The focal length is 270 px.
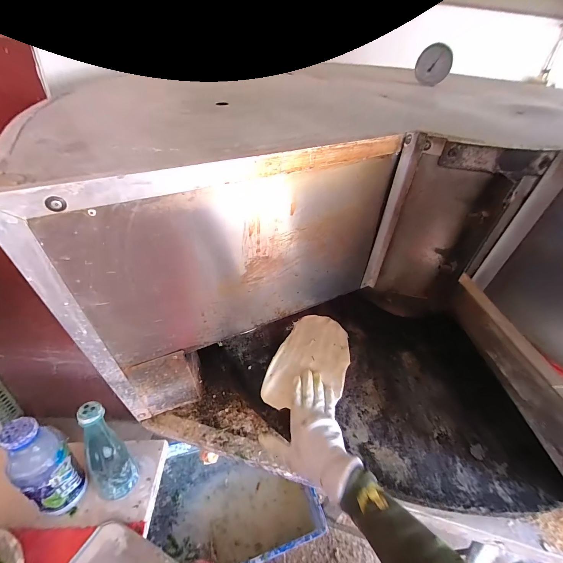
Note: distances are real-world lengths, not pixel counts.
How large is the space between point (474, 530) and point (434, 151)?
2.049ft

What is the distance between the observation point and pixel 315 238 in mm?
452

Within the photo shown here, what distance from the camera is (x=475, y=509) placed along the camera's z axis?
1.354ft

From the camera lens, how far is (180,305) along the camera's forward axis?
1.260 feet

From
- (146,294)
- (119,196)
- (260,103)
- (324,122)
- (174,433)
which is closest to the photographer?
(119,196)

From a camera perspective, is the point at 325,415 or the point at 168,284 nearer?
the point at 168,284

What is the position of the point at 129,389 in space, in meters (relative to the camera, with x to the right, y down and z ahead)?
(-0.254, 0.181, 0.455)

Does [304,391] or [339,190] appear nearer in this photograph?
[339,190]

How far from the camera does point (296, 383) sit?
0.52 meters

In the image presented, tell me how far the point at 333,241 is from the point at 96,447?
0.51m

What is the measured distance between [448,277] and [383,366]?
21.9 centimetres

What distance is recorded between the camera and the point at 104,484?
461 millimetres

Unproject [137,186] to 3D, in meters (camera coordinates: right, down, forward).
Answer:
(-0.142, -0.094, 0.267)

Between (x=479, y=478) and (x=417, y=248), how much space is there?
1.318 feet

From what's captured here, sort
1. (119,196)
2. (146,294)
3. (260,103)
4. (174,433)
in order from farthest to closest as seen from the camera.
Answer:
1. (174,433)
2. (260,103)
3. (146,294)
4. (119,196)

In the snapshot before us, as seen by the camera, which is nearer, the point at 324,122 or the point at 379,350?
the point at 324,122

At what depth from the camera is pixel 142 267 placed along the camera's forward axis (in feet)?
1.06

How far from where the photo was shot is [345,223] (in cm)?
47.0

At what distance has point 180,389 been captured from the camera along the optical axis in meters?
0.52

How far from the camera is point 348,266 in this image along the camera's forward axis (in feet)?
1.76

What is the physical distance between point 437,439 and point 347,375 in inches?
7.10

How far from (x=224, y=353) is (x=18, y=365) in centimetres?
120.5

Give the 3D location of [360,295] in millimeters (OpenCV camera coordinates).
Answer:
(189, 33, 652)
